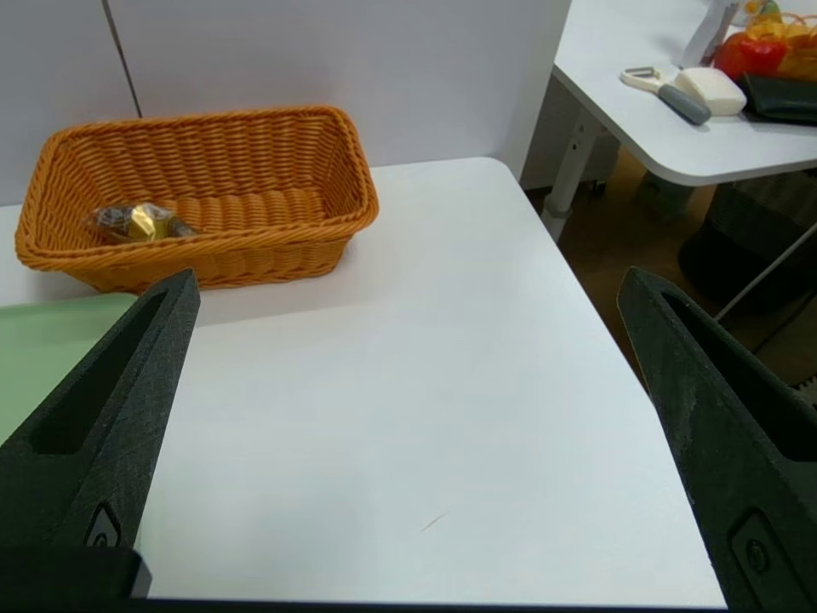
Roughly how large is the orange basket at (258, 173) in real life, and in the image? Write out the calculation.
Actual size ≈ 29.4 cm
Edges: (20, 215), (373, 188)
Size in pixels = √((373 − 20)² + (215 − 188)²) = 354 px
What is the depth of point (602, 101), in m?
0.753
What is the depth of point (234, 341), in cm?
47.8
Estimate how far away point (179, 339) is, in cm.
10.7
